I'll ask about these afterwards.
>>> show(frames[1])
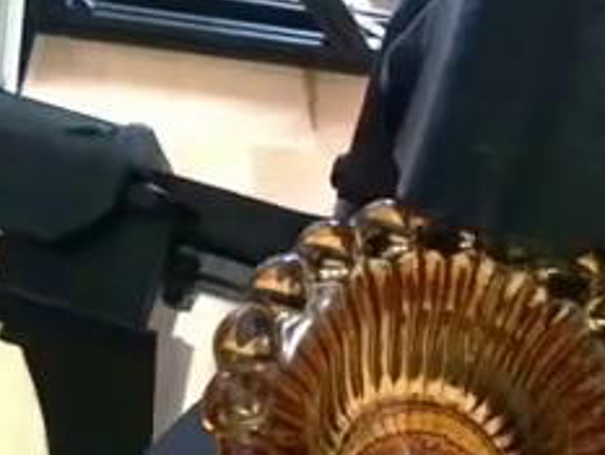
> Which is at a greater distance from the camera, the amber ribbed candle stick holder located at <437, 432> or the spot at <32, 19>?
The spot at <32, 19>, I'd say.
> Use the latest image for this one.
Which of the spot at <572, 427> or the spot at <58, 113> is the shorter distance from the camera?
The spot at <572, 427> is closer.
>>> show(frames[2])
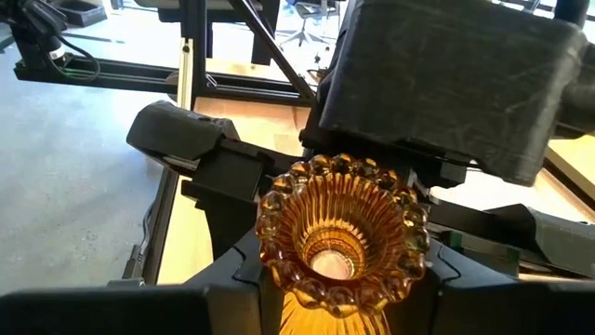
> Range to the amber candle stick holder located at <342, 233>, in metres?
Estimated at 0.073 m.
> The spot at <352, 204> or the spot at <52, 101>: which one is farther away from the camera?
The spot at <52, 101> sits farther back.
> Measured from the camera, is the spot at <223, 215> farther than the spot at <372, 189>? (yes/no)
yes
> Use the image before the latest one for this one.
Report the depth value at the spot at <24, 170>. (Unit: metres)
About 0.122 m from the camera.
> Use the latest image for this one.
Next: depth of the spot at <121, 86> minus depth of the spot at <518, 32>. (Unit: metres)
0.488 m more distance.
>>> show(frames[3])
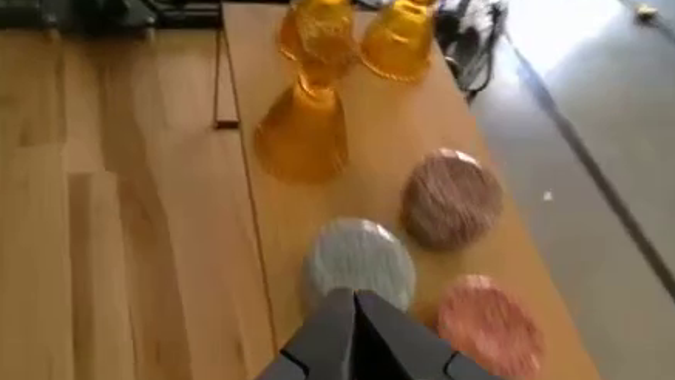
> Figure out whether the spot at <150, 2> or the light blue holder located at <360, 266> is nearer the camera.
The light blue holder located at <360, 266> is closer to the camera.
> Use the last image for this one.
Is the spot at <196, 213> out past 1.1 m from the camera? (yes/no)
no
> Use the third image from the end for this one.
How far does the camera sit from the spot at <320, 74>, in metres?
That's 0.621 m.
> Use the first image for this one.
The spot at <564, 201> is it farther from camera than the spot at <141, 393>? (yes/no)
no
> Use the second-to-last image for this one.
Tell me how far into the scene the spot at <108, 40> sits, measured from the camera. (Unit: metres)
2.457 m from the camera.
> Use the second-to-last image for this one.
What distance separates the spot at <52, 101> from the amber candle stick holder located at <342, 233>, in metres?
Around 2.341 m.
